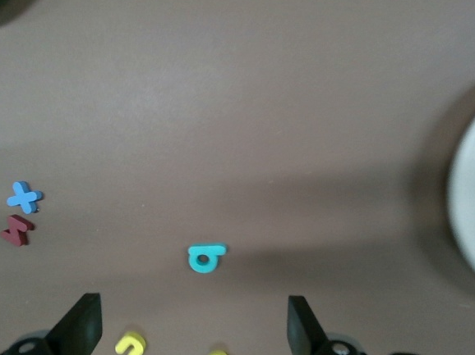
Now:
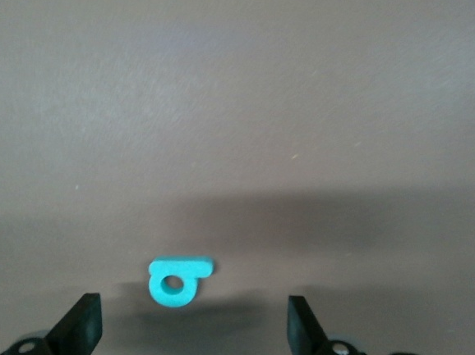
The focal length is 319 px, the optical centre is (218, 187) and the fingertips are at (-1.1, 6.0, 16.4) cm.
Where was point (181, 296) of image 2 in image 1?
[208, 266]
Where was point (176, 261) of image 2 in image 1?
[204, 246]
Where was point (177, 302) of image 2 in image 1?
[205, 270]
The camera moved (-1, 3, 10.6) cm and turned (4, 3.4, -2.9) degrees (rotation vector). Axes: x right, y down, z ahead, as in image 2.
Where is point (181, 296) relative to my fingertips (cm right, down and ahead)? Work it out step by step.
Match in image 1: (208, 266)
Lens distortion: small
With the camera's turn undone = (208, 266) rotated by (-4, -3.4, 2.9) degrees = (184, 289)
Shift in y = 289 - 296 = -7 px, too small to triangulate
Estimated depth ≈ 16.1 cm
Right of the camera = (x - centre x) · depth / focal length = (181 - 218) · 16.1 / 319 = -1.9 cm
Down from the camera = (y - centre y) · depth / focal length = (296 - 187) · 16.1 / 319 = 5.5 cm
From the fingertips = (right, down, depth) - fingertips = (-1.9, 5.5, 16.1) - (-1.1, 6.0, 16.4) = (-0.8, -0.5, -0.3) cm
If I closed now, would that point be between the fingertips? yes
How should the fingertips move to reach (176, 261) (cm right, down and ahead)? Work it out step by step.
Match in image 1: (204, 246)
Lens distortion: small
With the camera's turn undone = (204, 246) rotated by (-4, -3.4, 2.9) degrees = (181, 268)
Shift in y = 268 - 261 = 7 px, too small to triangulate
Estimated depth ≈ 16.2 cm
Right of the camera = (x - centre x) · depth / focal length = (176 - 218) · 16.2 / 319 = -2.1 cm
Down from the camera = (y - centre y) · depth / focal length = (261 - 187) · 16.2 / 319 = 3.8 cm
From the fingertips = (right, down, depth) - fingertips = (-2.1, 3.8, 16.2) - (-1.1, 6.0, 16.4) = (-1.0, -2.2, -0.2) cm
If I closed now, would that point be between the fingertips? no
